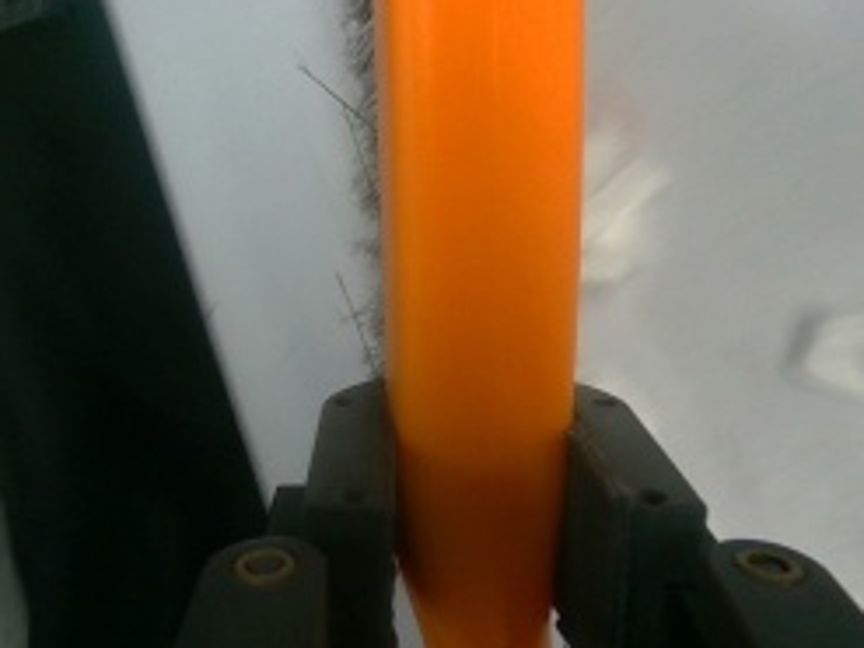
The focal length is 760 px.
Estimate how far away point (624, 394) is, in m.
0.172
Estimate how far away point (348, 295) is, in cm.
19.0
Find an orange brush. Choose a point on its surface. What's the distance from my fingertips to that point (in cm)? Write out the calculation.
Where the fingertips would meet: at (460, 460), depth ≈ 11.2 cm
Orange brush: at (484, 246), depth ≈ 8.5 cm
Ahead = object depth − fingertip depth = 8.5 − 11.2 = -2.7 cm
Right of the fingertips ≈ 0.1 cm
Down from the fingertips ≈ -2.6 cm
Distance = √(ahead² + right² + down²) = √((-2.7)² + 0.1² + (-2.6)²) = 3.7 cm
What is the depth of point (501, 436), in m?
0.089
